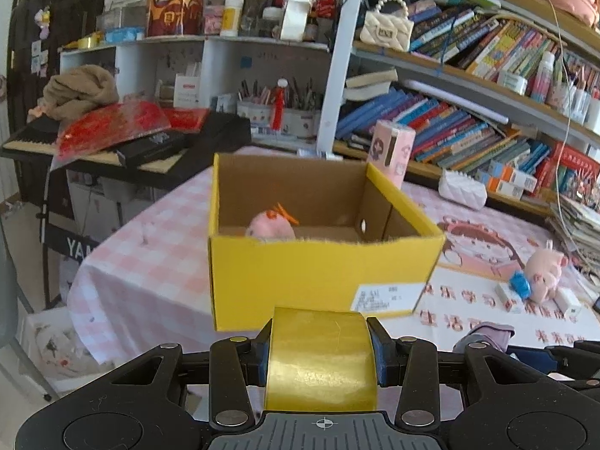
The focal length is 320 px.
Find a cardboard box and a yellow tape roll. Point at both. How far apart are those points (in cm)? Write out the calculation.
Cardboard box: at (366, 249), depth ≈ 29.1 cm
Yellow tape roll: at (321, 359), depth ≈ 9.6 cm
Difference in the image plane ≈ 5.1 cm
Depth difference = 29.1 - 9.6 = 19.5 cm
Straight-line distance = sqrt(difference in the image plane^2 + depth difference^2) = sqrt(5.1^2 + 19.5^2) = 20.2 cm
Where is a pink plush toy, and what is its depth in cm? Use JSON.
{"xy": [543, 266], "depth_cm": 44.0}
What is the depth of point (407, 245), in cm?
30.4
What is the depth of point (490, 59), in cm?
65.4
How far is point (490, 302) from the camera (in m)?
0.431
